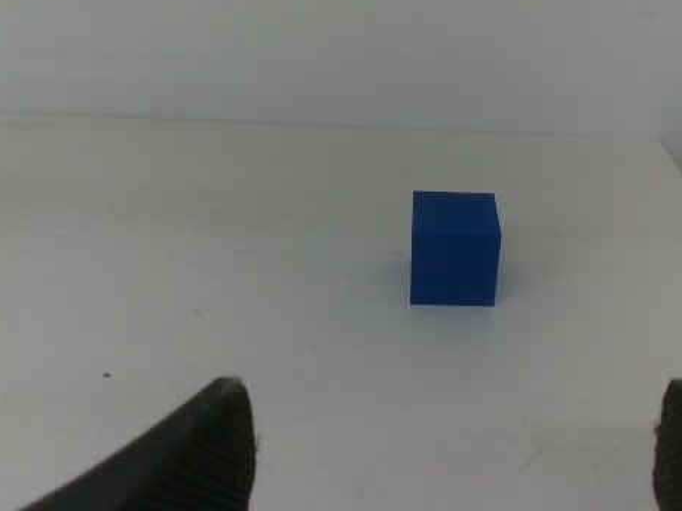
> need width of the blue cube seen at (458, 235)
1) 1.7 cm 2) 2.9 cm 3) 5.0 cm
3
> Along the viewing direction, how far away is the blue cube seen at (458, 235)?
1) 18.3 cm 2) 76.8 cm 3) 37.4 cm
3
